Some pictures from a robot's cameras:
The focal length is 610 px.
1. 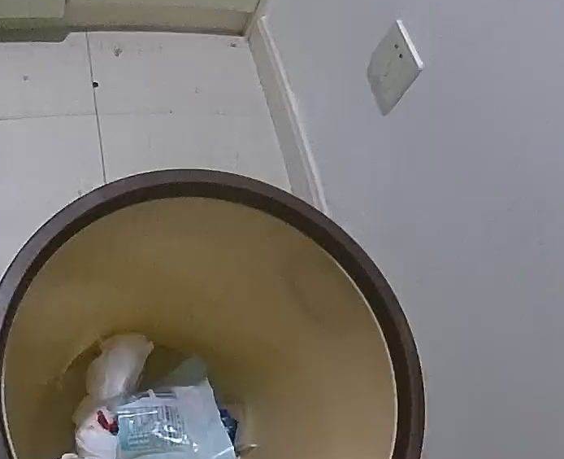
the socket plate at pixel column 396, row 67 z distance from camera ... 76 cm.
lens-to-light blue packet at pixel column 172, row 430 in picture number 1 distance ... 46 cm.
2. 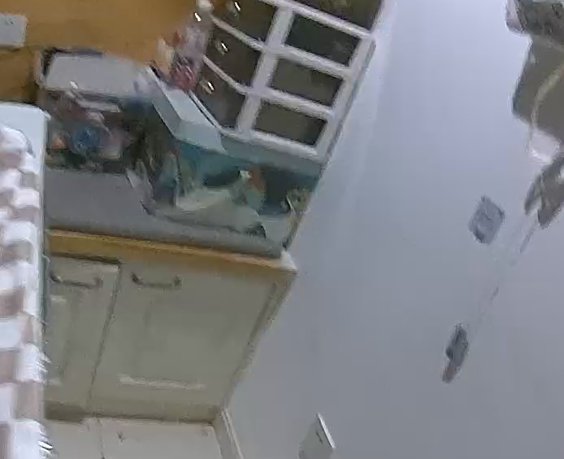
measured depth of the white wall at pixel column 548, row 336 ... 70 cm.
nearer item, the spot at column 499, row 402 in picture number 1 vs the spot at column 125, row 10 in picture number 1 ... The spot at column 499, row 402 in picture number 1.
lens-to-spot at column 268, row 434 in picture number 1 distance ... 48 cm.
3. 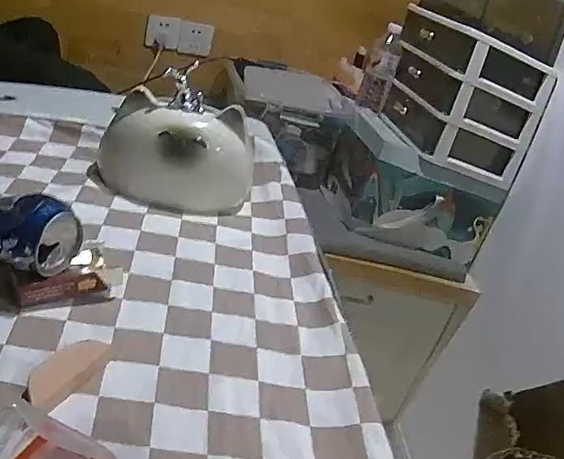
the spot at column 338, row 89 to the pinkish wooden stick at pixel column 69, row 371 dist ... 125 cm.
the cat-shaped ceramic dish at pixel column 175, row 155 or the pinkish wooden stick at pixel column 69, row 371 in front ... The pinkish wooden stick.
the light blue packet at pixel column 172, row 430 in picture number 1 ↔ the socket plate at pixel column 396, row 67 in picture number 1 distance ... 54 cm.
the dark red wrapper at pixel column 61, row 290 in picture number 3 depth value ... 46 cm.
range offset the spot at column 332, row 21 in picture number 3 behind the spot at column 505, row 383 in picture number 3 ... 45 cm.
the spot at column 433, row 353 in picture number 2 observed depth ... 89 cm.
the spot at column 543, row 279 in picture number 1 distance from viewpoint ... 55 cm.
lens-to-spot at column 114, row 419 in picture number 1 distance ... 47 cm.
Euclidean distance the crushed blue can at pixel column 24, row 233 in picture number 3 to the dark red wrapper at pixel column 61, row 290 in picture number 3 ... 6 cm.
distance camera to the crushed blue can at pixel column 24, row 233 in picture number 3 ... 43 cm.
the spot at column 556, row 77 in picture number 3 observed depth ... 116 cm.
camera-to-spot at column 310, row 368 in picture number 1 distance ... 44 cm.
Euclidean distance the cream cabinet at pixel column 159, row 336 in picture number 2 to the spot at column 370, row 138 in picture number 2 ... 62 cm.
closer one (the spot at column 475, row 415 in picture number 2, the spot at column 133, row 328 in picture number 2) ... The spot at column 475, row 415 in picture number 2.
